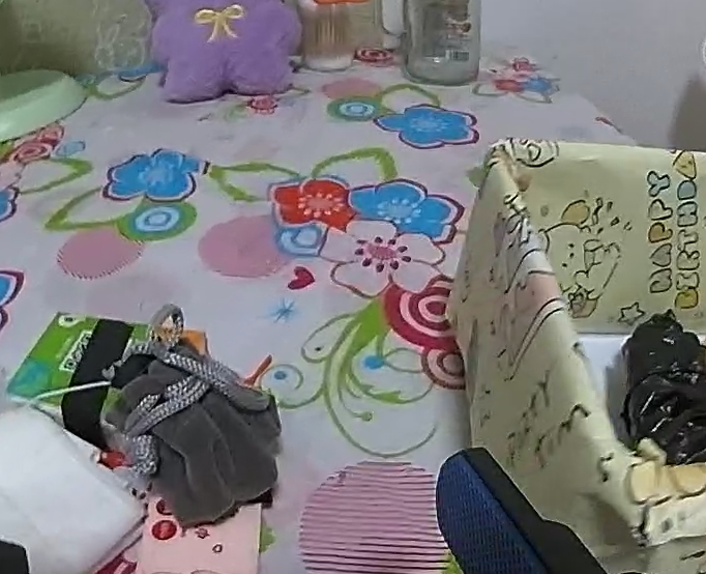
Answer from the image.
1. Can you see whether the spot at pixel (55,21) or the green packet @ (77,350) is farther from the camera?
spot at pixel (55,21)
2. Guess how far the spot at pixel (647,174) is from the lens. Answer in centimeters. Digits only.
24
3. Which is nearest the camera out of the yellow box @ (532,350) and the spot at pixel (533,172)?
yellow box @ (532,350)
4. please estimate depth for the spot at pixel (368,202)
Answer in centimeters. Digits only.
40
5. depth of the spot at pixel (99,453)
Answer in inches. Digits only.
8
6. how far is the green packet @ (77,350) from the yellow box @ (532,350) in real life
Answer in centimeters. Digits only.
18
